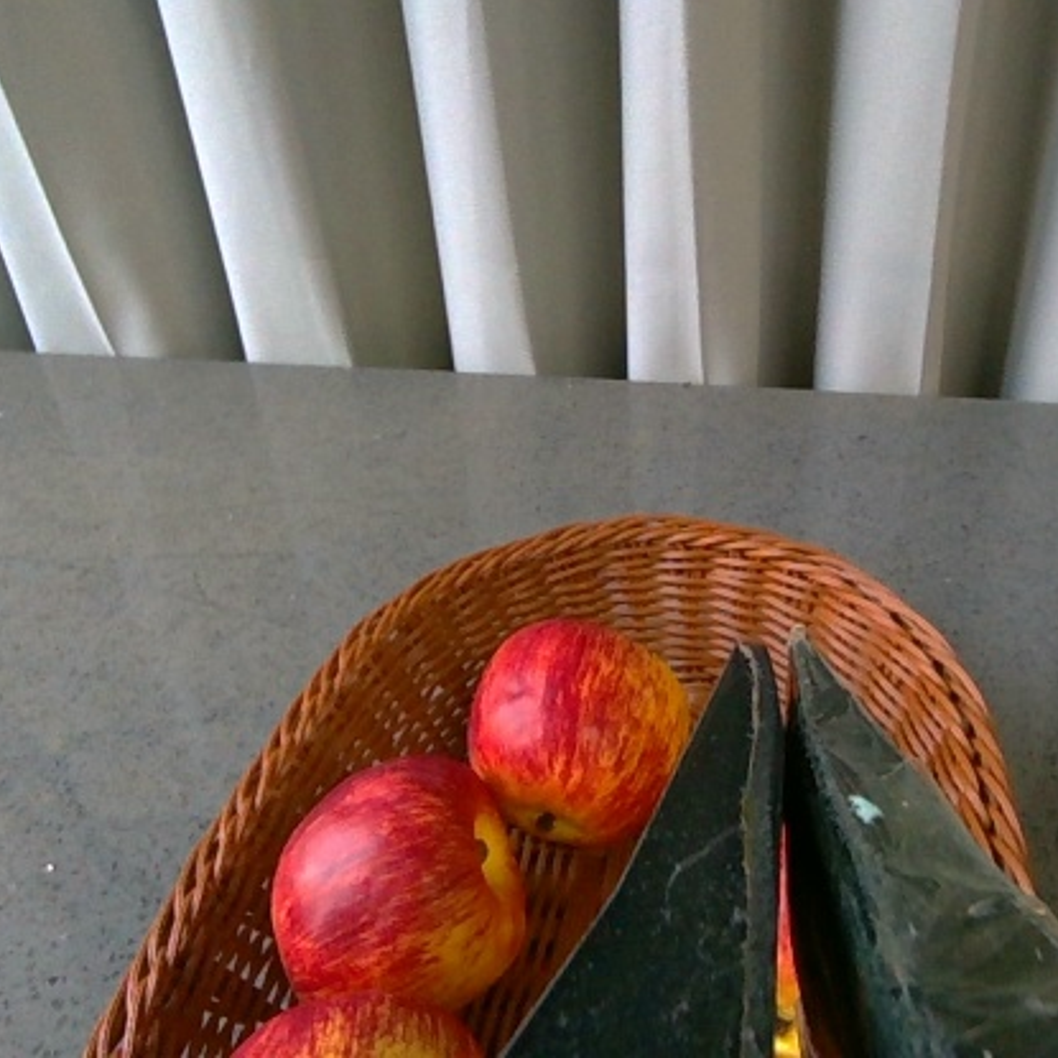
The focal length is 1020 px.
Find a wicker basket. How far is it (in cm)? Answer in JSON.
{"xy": [692, 587], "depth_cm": 42.7}
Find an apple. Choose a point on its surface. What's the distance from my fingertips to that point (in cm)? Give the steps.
Where the fingertips would meet: pixel (765, 675), depth ≈ 10.2 cm
Apple: pixel (398, 891), depth ≈ 26.3 cm
Ahead = object depth - fingertip depth = 26.3 - 10.2 = 16.1 cm
Right of the fingertips ≈ -8.1 cm
Down from the fingertips ≈ 9.0 cm
Total distance = √(ahead² + right² + down²) = √(16.1² + (-8.1)² + 9.0²) = 20.1 cm
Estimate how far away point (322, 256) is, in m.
0.666
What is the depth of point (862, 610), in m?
0.380
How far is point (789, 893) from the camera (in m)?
0.089
